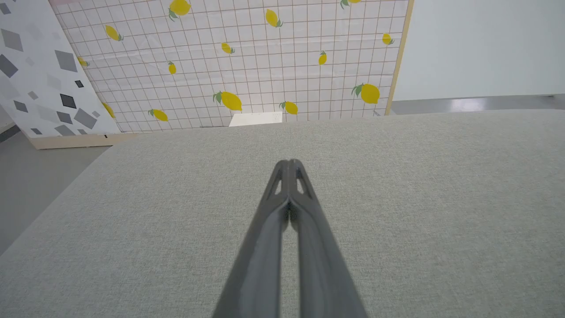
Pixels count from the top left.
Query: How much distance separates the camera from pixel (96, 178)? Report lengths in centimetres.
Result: Somewhere near 35.8 centimetres.
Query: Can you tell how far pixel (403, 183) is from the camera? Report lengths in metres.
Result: It's roughly 0.280 metres from the lens.
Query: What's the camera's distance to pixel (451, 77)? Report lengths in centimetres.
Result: Approximately 103.4 centimetres.
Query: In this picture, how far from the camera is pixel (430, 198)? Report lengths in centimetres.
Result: The camera is 25.8 centimetres from pixel (430, 198).
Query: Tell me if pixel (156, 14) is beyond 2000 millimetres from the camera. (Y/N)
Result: N
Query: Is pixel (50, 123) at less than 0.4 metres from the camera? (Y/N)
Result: N
